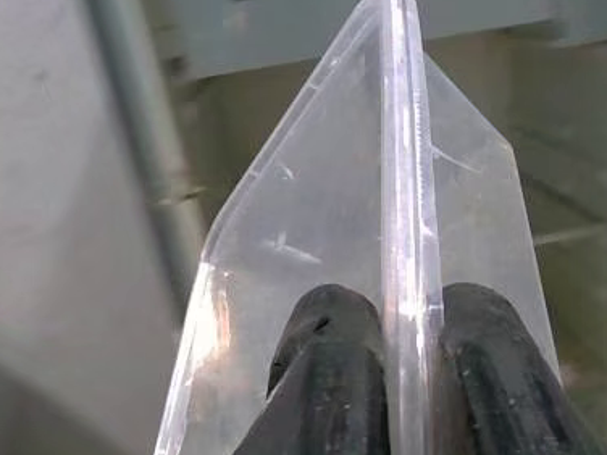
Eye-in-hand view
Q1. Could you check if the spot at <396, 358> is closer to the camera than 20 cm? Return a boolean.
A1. true

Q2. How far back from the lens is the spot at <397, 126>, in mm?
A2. 105 mm

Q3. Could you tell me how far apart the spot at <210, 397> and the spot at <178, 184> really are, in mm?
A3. 365 mm

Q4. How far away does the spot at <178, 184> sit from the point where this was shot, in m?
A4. 0.505 m

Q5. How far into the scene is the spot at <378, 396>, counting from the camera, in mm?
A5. 66 mm

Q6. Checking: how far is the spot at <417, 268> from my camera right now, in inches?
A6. 3.3 in

